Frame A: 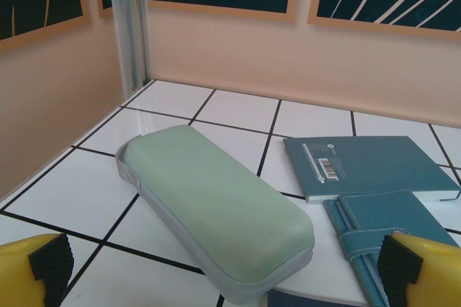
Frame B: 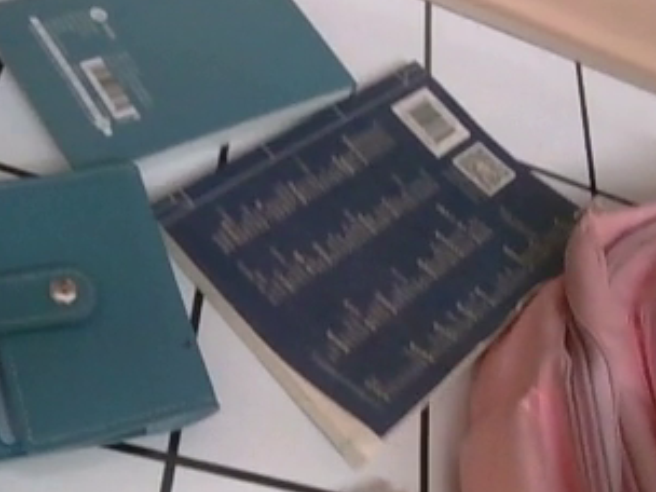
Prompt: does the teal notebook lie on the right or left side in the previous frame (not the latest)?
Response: right

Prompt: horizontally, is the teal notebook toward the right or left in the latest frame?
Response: left

